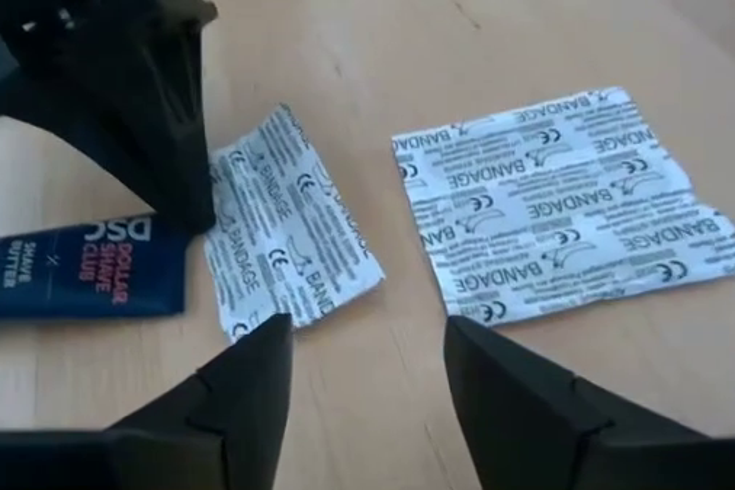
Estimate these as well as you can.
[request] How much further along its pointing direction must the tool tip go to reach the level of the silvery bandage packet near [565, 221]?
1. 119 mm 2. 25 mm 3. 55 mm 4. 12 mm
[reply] 3.
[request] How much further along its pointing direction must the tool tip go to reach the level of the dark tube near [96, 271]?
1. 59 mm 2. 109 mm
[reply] 1.
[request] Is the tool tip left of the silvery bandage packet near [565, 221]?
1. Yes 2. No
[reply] 1.
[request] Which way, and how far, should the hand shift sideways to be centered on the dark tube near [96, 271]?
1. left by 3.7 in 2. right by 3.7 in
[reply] 1.
